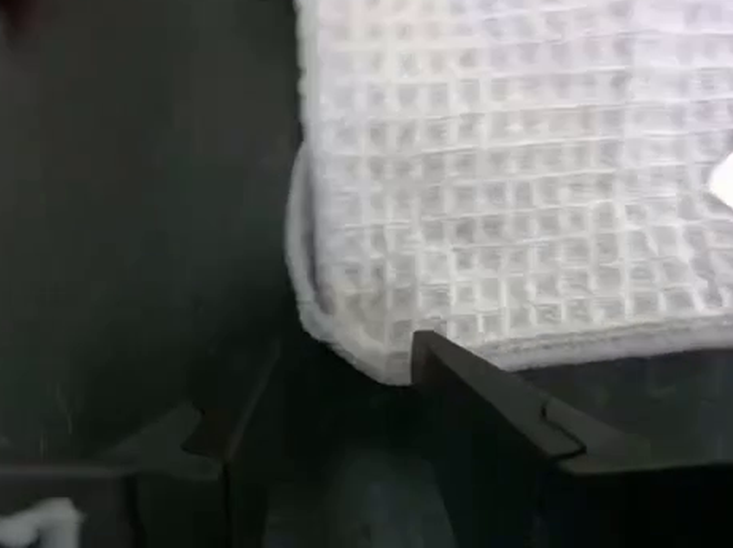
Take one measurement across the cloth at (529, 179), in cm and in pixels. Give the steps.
True size ≈ 9.9 cm
Opposite edges: (294, 179), (705, 179)
Size in pixels = 705 - 294 = 411 px
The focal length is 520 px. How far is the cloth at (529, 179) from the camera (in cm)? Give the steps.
Depth = focal length · true size / size in pixels = 520 · 9.9 / 411 = 12.5 cm
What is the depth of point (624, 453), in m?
0.058
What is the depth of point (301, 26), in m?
0.127
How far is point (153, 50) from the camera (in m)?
0.127
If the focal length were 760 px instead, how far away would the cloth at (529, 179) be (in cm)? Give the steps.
Depth = focal length · true size / size in pixels = 760 · 9.9 / 411 = 18.3 cm
